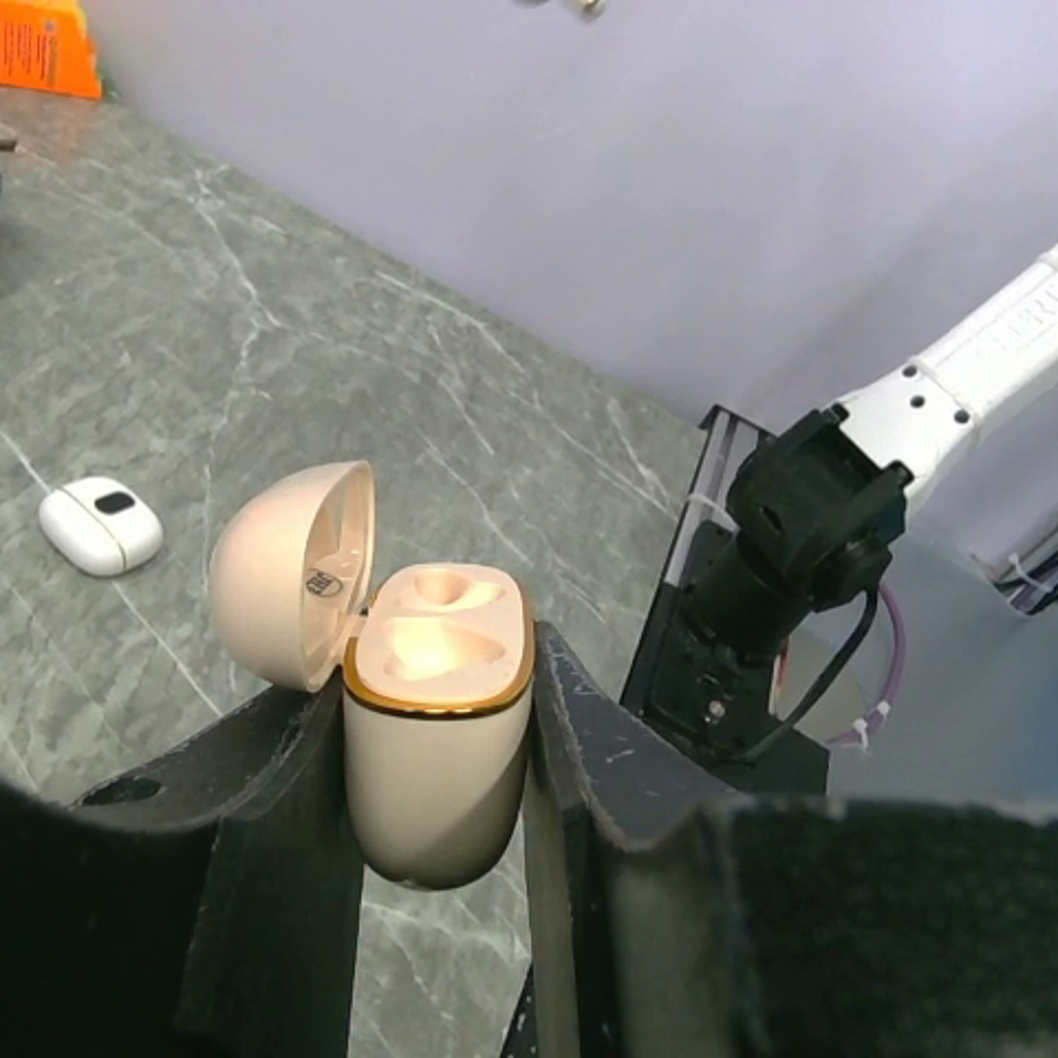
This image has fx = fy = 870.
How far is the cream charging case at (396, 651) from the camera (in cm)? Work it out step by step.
Actual size ≈ 5.1 cm
Endpoints: (283, 481), (513, 829)
Size in pixels = √((513 − 283)² + (829 − 481)²) = 417 px
Distance = focal length × actual size ÷ size in pixels = 870 × 5.1 ÷ 417 = 10.6 cm
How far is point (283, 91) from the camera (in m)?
0.747
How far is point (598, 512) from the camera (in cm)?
59.2
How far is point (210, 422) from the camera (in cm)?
51.0
